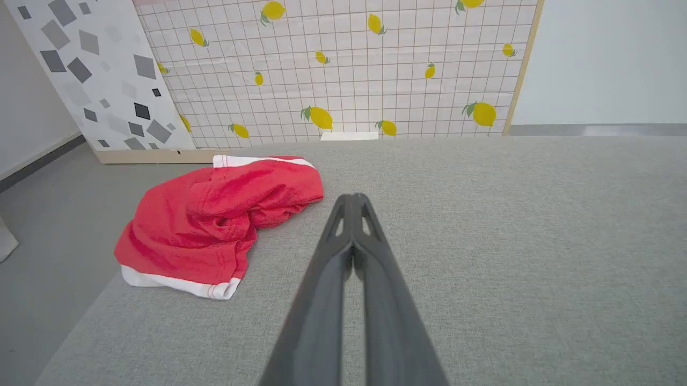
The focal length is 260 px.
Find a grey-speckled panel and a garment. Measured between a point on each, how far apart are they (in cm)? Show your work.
Grey-speckled panel: pixel (91, 69), depth ≈ 94.3 cm
Garment: pixel (215, 220), depth ≈ 27.2 cm
Difference in the image plane ≈ 93.7 cm
Depth difference = 94.3 - 27.2 = 67.1 cm
Distance = √(difference in the image plane² + depth difference²) = √(93.7² + 67.1²) = 115.2 cm
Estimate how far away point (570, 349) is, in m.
0.19
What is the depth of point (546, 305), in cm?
21.1
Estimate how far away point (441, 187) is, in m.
0.34
